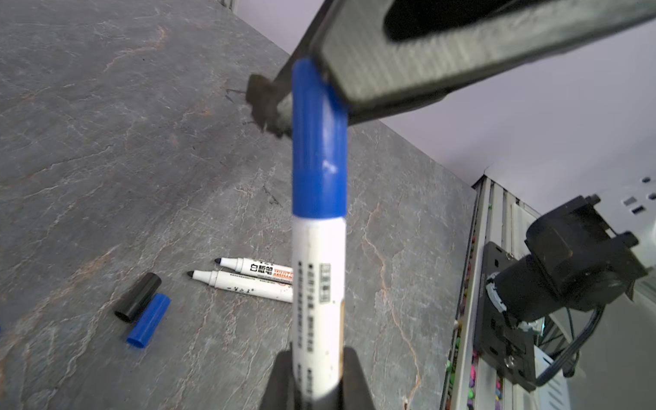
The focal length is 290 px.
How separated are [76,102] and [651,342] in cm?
85.7

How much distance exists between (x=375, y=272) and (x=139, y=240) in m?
0.240

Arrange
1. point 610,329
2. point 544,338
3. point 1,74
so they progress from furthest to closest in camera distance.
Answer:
point 610,329, point 544,338, point 1,74

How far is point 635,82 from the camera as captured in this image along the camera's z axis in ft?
1.622

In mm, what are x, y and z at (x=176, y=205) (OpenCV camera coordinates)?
(-149, 1, 278)

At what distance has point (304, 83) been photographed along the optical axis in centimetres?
6.0

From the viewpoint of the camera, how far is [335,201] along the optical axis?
0.065 m

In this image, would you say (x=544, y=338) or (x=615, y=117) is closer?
(x=544, y=338)

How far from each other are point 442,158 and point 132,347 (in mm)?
621

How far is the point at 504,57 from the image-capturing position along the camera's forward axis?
0.062 meters

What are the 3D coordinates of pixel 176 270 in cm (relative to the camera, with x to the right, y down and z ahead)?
(-12.9, 5.2, 24.0)

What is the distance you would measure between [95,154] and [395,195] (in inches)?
14.84

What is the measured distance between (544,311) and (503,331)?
0.051 meters

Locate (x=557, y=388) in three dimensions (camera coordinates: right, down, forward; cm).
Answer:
(25.5, 19.2, 34.5)

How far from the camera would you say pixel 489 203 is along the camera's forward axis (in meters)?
0.575

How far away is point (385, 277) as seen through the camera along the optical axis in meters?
0.338

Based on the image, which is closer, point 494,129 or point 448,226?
point 448,226

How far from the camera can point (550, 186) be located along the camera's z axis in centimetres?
61.4

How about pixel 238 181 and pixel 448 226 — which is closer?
pixel 238 181

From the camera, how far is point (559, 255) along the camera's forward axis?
12.22 inches

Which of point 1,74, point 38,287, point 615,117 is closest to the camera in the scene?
point 38,287

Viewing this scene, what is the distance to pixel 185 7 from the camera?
0.561 meters

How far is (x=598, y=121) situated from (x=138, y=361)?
0.729 meters
